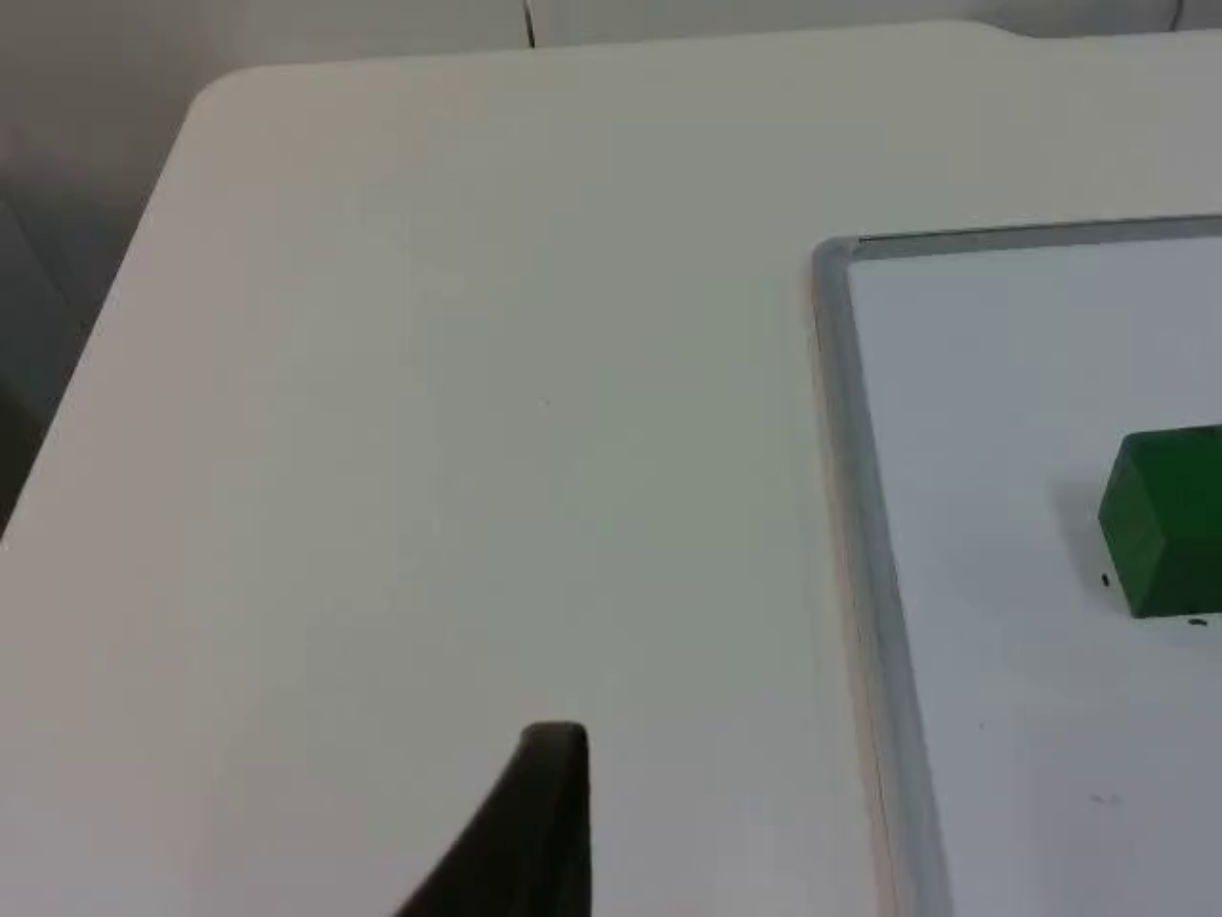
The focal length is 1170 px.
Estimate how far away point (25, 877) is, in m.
0.406
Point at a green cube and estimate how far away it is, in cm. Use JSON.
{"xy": [1163, 520], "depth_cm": 39.7}
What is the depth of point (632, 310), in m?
0.570
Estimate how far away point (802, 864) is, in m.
0.388
